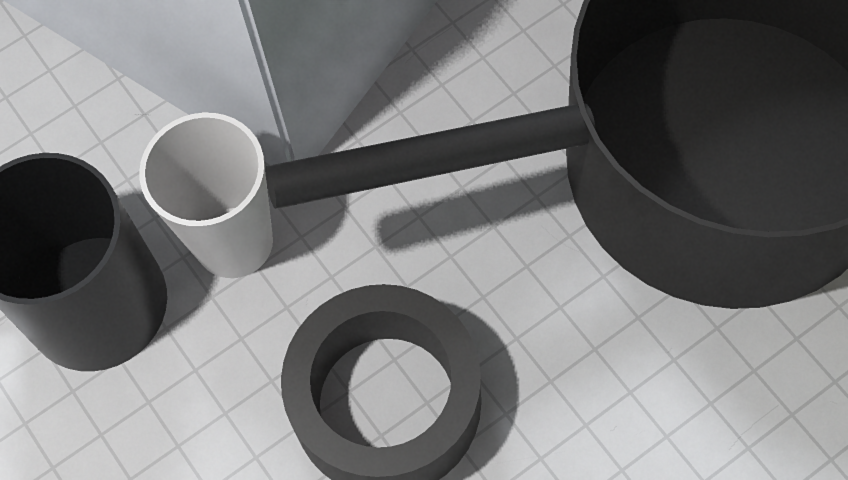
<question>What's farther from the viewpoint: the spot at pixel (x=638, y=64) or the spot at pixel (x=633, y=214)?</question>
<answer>The spot at pixel (x=638, y=64).</answer>
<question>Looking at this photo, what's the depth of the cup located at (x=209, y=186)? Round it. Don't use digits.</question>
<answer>Eighty-two centimetres.</answer>
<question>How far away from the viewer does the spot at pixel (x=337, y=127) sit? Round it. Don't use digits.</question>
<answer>Eighty-seven centimetres.</answer>
